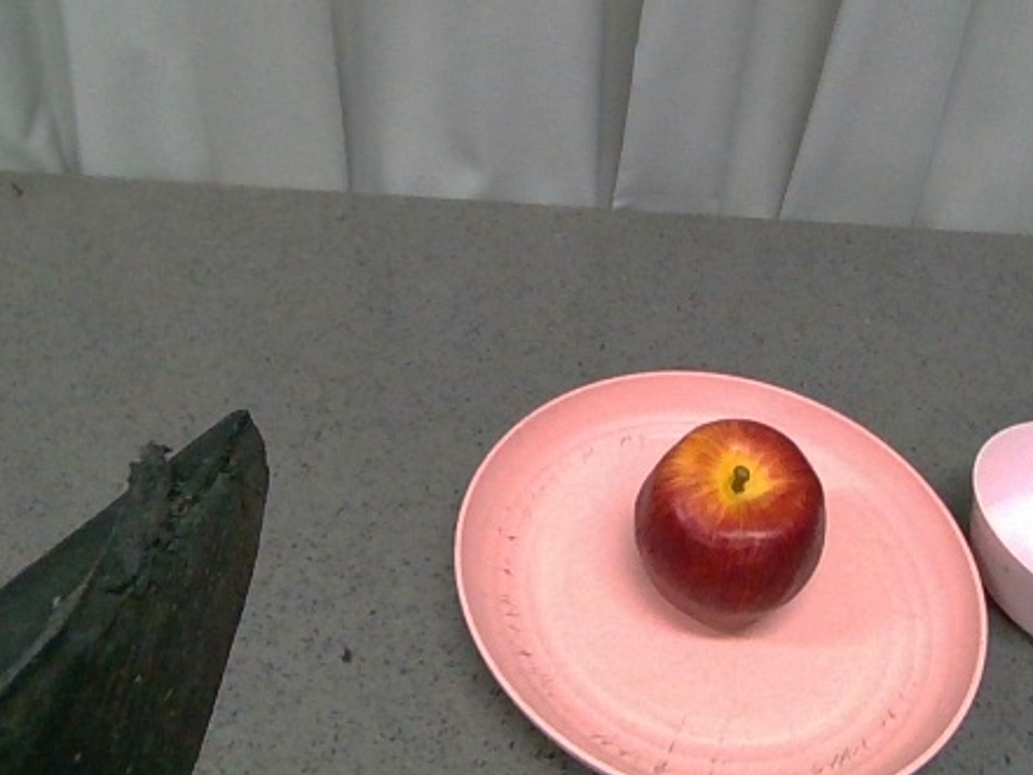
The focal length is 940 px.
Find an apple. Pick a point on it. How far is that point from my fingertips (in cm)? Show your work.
Where the fingertips would meet: at (652, 442), depth ≈ 10.2 cm
Apple: at (729, 513), depth ≈ 37.0 cm
Forward = object depth - fingertip depth = 37.0 - 10.2 = 26.8 cm
Right of the fingertips ≈ 5.8 cm
Down from the fingertips ≈ 7.7 cm
Straight-line distance = sqrt(forward^2 + right^2 + down^2) = sqrt(26.8^2 + 5.8^2 + 7.7^2) = 28.5 cm
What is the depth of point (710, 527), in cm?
36.8
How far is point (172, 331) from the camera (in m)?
0.57
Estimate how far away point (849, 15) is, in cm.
60.2
